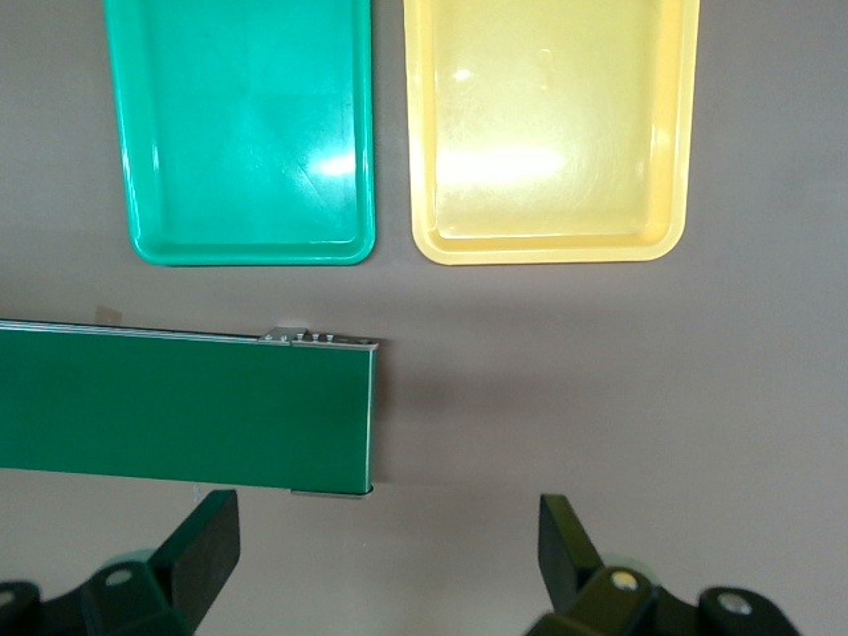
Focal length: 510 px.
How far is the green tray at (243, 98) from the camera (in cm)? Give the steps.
True span: about 24.9 cm
Edges: (119, 132), (371, 132)
Apparent span = 371 - 119 = 252 px
Distance = focal length * true span / apparent span = 510 * 24.9 / 252 = 50.4 cm
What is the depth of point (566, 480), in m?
0.577
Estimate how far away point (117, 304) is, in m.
0.560
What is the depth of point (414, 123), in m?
0.494
